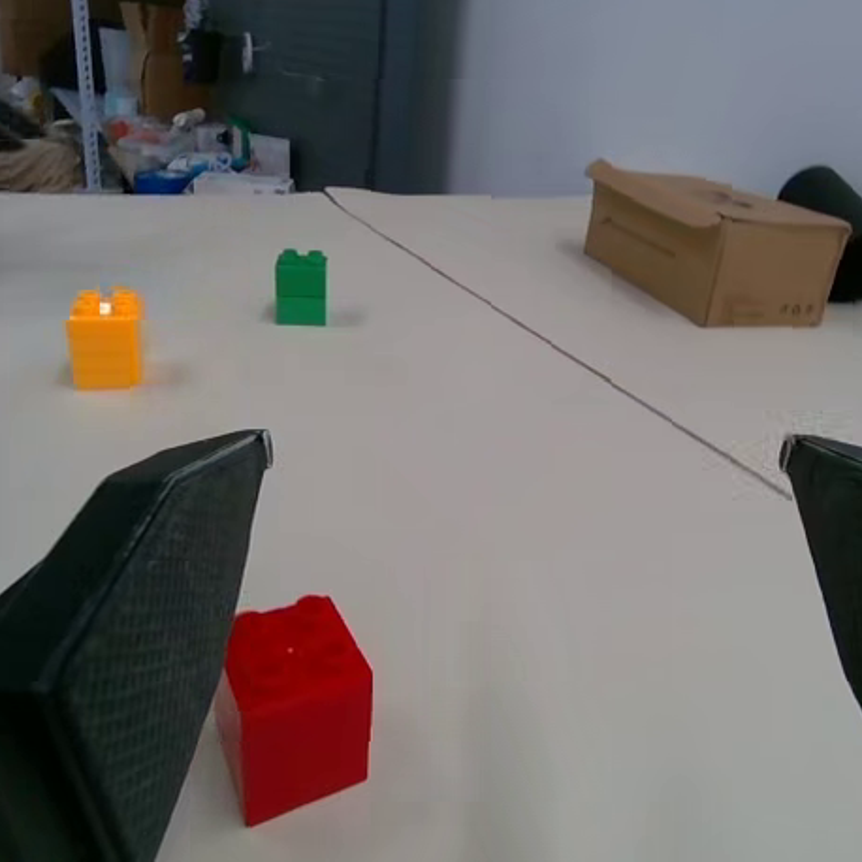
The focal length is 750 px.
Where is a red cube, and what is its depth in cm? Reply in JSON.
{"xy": [298, 706], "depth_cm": 15.8}
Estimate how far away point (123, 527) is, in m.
0.07
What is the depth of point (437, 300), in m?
0.52
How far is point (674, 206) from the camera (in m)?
0.55
